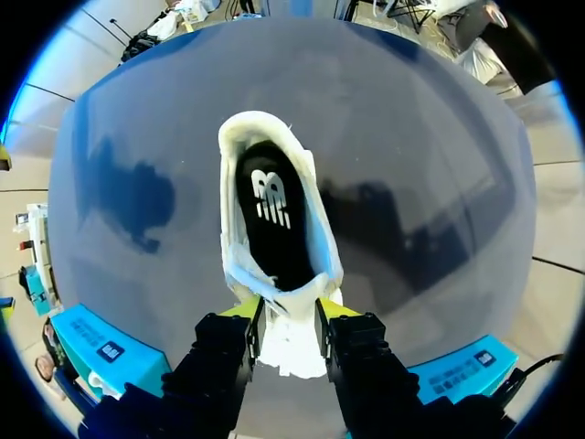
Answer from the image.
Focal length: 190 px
**Question:** Please tell me the depth of the shoe @ <274, 219> as seen from the camera. [inches] A rough figure will do.
**Answer:** About 7 in.

**Question:** Tell me if the black insole @ <269, 197> is nearer to the camera than 10 in. Answer yes or no.
**Answer:** Yes.

**Question:** What's the length of the vector from the shoe @ <274, 219> to the surface at <376, 343>? [inches] A rough figure will do.
**Answer:** About 6 in.

